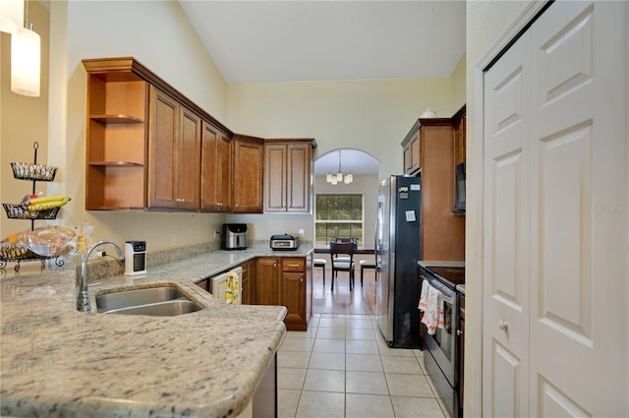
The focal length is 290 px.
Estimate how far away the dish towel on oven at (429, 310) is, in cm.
225.2
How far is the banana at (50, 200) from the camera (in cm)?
163.6
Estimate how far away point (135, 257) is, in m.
2.146
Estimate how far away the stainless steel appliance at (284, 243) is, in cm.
378.3
